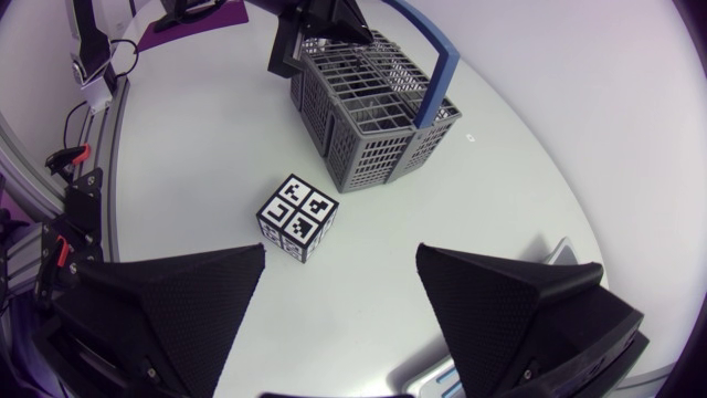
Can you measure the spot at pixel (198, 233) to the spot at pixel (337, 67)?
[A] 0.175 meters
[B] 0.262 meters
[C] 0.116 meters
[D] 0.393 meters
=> [B]
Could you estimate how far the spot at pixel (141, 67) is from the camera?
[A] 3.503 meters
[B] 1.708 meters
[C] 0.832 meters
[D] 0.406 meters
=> [D]
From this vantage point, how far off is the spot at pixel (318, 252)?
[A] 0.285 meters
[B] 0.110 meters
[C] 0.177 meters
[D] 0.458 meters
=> [A]
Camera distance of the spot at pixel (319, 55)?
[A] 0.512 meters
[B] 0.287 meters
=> [B]
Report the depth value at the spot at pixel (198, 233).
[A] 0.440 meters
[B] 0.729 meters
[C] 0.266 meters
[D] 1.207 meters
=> [C]
